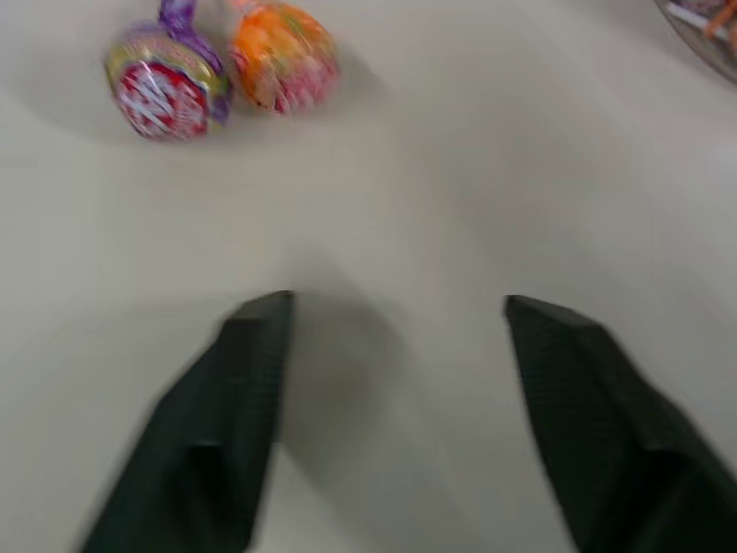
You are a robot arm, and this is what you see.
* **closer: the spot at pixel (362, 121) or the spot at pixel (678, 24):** the spot at pixel (362, 121)
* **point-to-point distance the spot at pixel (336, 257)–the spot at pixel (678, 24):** 19.4 centimeters
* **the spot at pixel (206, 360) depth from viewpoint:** 7.2 centimeters
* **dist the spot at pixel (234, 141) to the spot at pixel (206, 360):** 6.8 centimeters
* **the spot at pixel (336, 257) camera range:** 11.2 centimeters
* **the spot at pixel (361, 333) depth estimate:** 10.5 centimeters
